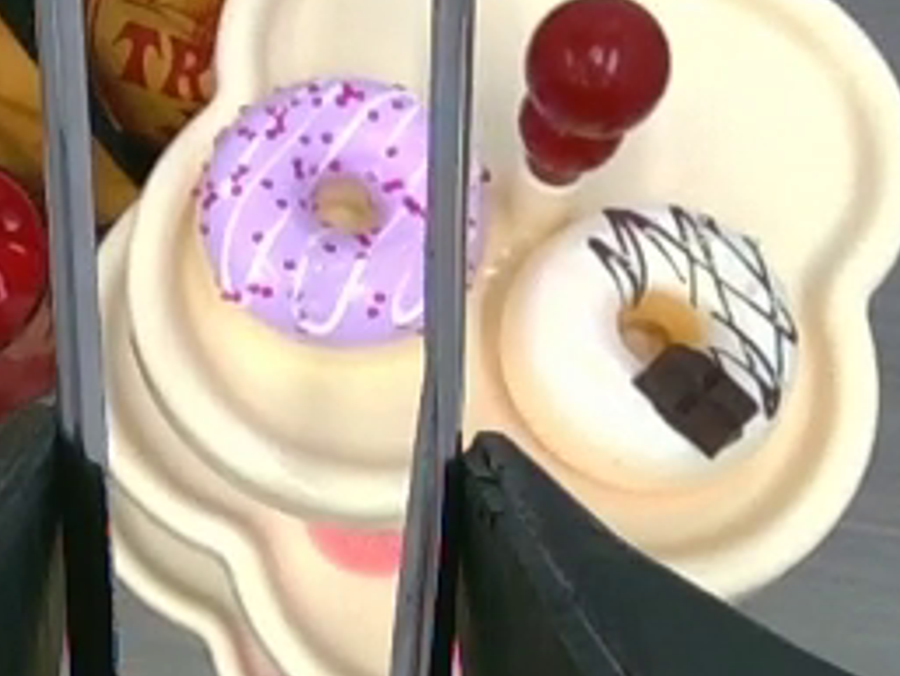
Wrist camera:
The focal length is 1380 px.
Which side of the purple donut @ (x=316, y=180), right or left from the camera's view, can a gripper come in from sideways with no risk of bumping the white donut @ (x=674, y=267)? left
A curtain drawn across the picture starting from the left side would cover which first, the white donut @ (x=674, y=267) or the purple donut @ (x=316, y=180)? the purple donut
